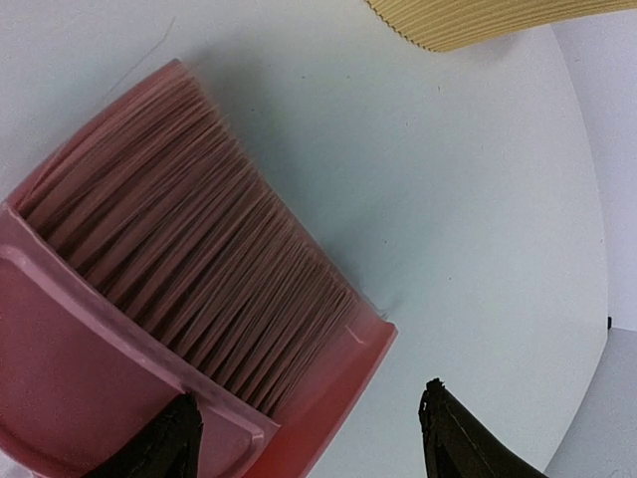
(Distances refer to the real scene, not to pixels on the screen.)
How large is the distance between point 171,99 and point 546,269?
316 mm

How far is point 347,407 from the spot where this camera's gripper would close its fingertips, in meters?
0.04

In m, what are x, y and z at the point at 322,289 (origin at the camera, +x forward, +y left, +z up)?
(0.140, -0.005, -0.020)

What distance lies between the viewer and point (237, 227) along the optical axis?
0.395 feet

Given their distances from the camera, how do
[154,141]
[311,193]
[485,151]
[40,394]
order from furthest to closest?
[485,151] > [311,193] > [154,141] > [40,394]

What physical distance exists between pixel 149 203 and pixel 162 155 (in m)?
0.02

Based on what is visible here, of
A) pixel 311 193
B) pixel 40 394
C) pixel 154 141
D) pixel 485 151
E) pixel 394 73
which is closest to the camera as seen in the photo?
pixel 40 394

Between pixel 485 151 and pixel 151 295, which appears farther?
pixel 485 151

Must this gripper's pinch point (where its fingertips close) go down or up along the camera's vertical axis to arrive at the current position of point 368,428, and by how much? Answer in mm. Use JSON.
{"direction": "down", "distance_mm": 48}

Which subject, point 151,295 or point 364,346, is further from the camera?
point 364,346

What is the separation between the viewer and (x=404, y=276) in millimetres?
165

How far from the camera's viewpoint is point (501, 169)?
8.25 inches

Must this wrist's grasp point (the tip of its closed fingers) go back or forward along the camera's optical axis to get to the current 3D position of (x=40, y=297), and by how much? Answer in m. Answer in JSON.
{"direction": "back", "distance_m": 0.022}

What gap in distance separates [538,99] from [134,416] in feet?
1.18

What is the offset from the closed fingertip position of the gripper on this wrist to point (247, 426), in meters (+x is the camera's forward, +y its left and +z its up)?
(0.019, 0.023, -0.017)

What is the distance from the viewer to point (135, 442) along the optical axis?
0.06 metres

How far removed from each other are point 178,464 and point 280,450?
5.5cm

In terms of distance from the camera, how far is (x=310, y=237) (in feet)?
0.45

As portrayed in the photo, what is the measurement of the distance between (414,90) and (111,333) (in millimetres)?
173

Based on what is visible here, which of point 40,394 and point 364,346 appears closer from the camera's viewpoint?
point 40,394

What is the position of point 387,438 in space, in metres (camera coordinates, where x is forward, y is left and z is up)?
(0.170, -0.043, -0.113)

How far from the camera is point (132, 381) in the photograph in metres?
0.09

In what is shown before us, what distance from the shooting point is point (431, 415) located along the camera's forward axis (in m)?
0.09

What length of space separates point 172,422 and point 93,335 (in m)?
0.03

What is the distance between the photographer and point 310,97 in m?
0.13

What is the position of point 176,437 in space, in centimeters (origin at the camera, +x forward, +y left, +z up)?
(7.5, 3.5, -5.2)

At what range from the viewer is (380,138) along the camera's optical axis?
0.503 feet
